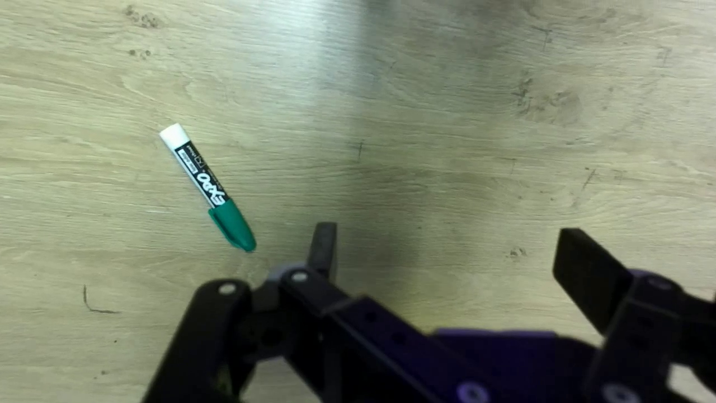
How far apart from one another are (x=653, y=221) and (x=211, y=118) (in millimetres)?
462

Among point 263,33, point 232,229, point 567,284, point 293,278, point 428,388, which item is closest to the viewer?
point 428,388

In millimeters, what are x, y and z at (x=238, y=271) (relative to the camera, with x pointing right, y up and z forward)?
(-118, -66, 392)

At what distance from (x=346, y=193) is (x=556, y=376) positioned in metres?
0.309

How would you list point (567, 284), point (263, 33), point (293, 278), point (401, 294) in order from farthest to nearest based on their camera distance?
point (401, 294)
point (263, 33)
point (567, 284)
point (293, 278)

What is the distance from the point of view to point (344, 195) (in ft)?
1.264

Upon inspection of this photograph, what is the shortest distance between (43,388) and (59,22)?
13.29 inches

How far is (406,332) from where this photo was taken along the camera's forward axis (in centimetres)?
8.7

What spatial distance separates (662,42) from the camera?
0.385m

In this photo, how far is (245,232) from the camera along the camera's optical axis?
37.7 centimetres

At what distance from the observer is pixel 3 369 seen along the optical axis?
15.22 inches

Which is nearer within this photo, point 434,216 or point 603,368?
point 603,368

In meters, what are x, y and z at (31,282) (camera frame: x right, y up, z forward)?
(-0.294, -0.071, 0.366)

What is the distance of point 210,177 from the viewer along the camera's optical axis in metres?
0.359

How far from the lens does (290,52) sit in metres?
0.342

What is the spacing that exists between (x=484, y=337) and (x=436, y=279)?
0.340 metres

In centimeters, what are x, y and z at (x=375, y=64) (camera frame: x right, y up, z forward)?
(1.2, 11.9, 35.4)

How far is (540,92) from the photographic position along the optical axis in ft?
1.256

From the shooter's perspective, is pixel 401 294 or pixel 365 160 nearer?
pixel 365 160

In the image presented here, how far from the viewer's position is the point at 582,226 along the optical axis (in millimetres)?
433

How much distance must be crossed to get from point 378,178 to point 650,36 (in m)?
0.284

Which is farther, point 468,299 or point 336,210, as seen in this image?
point 468,299

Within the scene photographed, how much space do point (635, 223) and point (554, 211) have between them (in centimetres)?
9.9
